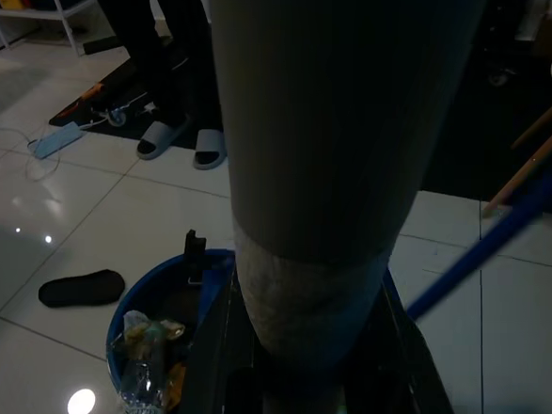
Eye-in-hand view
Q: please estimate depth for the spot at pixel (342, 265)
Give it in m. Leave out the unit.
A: 0.062
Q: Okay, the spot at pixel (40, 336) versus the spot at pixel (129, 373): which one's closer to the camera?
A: spot at pixel (129, 373)
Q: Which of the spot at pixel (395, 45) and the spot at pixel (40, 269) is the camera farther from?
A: spot at pixel (40, 269)
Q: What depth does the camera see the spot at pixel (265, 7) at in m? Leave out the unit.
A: 0.044
